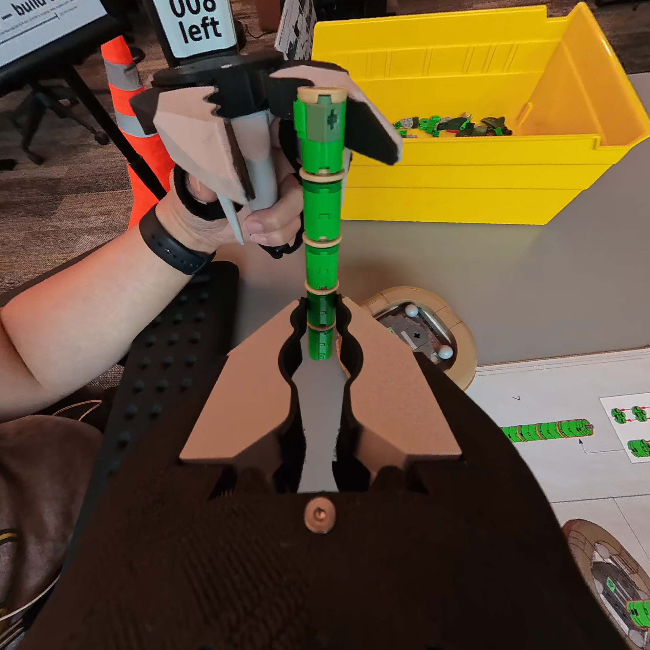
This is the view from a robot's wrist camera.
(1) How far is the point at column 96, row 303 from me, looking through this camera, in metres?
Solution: 0.240 metres
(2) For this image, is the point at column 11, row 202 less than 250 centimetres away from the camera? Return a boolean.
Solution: true
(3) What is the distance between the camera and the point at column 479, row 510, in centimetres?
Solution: 5.4 centimetres
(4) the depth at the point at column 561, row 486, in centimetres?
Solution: 19.9 centimetres
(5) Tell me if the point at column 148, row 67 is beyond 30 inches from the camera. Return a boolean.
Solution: true
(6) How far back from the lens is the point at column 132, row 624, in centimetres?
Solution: 3.9 centimetres
